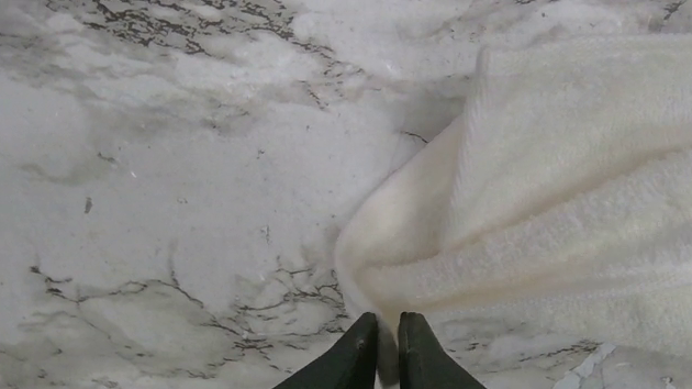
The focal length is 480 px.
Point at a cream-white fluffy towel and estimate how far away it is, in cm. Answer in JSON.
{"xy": [632, 208], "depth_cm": 13.7}
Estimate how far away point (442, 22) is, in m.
0.149
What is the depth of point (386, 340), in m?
0.155
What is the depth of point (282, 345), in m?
0.186
